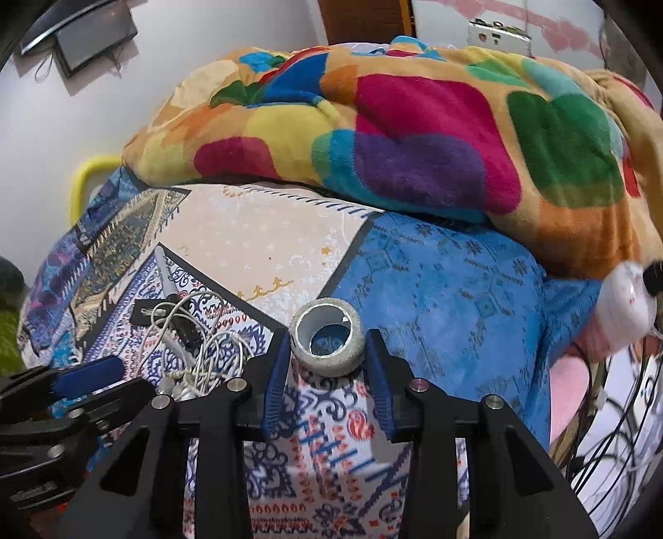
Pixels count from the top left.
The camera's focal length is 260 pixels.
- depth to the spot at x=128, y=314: 19cm
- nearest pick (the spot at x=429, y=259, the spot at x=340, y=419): the spot at x=340, y=419
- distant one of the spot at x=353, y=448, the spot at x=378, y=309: the spot at x=378, y=309
